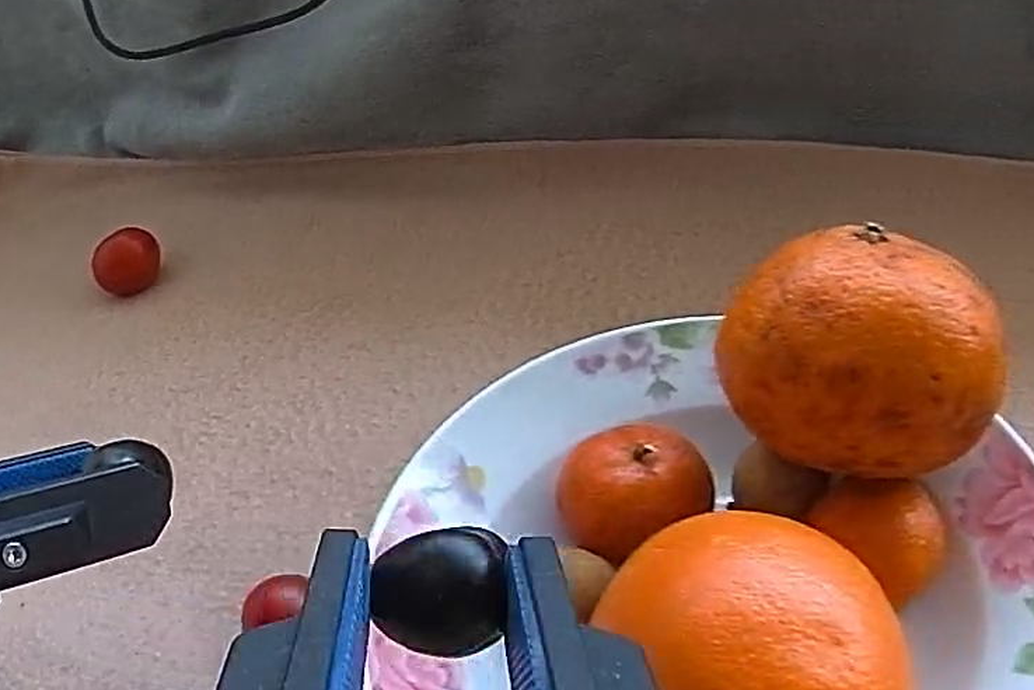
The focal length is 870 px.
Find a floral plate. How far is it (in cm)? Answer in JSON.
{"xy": [999, 630], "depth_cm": 16.4}
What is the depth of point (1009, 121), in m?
0.296
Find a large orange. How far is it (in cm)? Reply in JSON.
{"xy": [859, 351], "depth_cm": 16.4}
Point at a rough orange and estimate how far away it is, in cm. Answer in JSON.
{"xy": [626, 484], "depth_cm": 20.6}
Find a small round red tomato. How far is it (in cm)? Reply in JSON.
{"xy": [128, 257], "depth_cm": 37.8}
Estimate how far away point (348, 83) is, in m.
0.374
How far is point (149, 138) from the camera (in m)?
0.453
